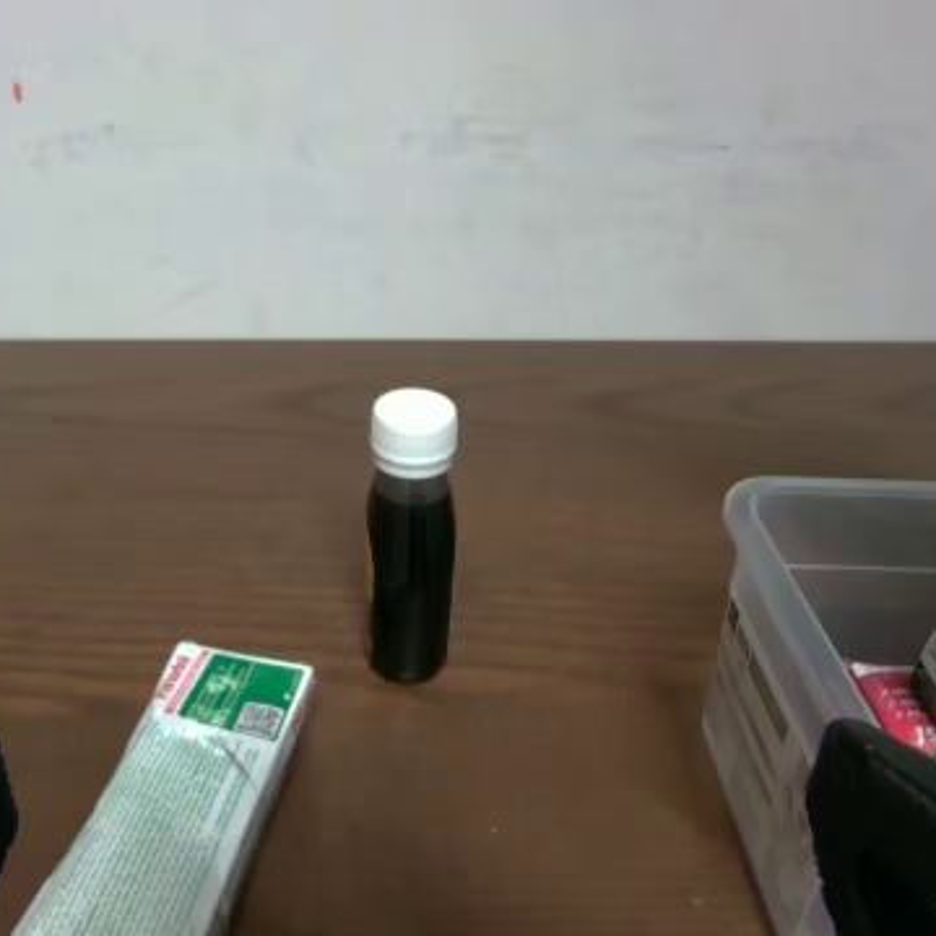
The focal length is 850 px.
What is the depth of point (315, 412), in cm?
52.8
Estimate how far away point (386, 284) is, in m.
0.601
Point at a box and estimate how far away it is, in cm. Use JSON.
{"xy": [144, 880], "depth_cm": 22.9}
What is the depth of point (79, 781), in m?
0.292
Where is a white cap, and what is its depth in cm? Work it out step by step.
Pixel: (417, 419)
Edges: (414, 388), (414, 477)
Size in pixels = 477 - 388 = 89 px
True size: about 3.1 cm
Distance from the camera = focal length * true size / size in pixels = 850 * 3.1 / 89 = 29.6 cm
